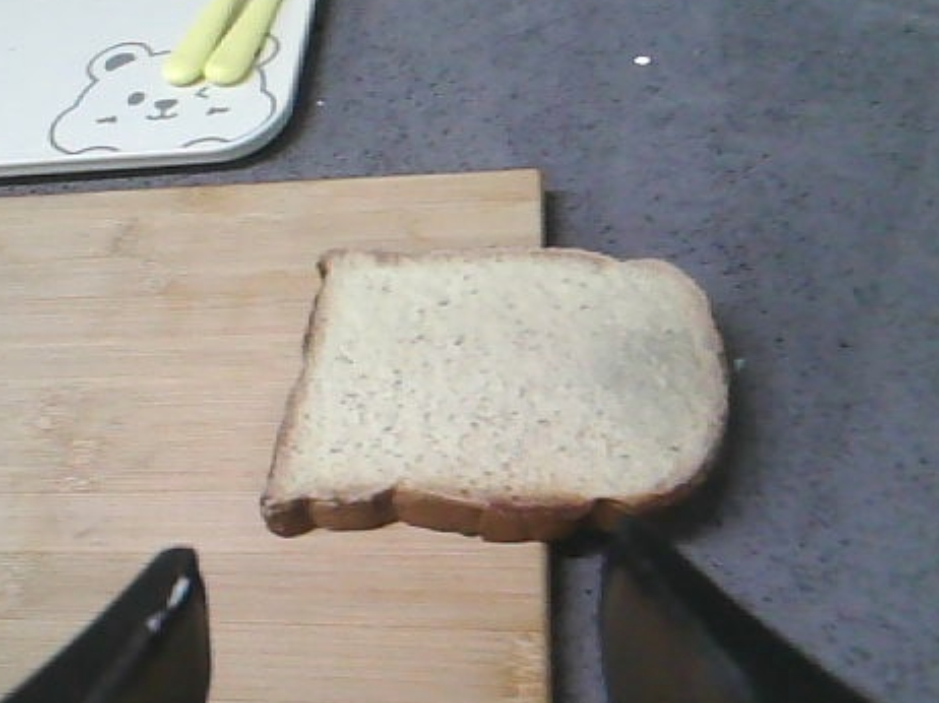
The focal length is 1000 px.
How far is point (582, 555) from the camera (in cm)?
31.2
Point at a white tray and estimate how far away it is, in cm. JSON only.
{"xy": [13, 59], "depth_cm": 55.4}
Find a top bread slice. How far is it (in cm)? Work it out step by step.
Location: (505, 395)
Opposite edges: (291, 394), (726, 394)
Apparent span = 726 - 291 = 435 px
Actual span ≈ 13.7 cm
Distance from the camera = focal length * actual span / apparent span = 1000 * 13.7 / 435 = 31.5 cm
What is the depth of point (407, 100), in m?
0.477
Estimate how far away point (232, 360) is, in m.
0.367
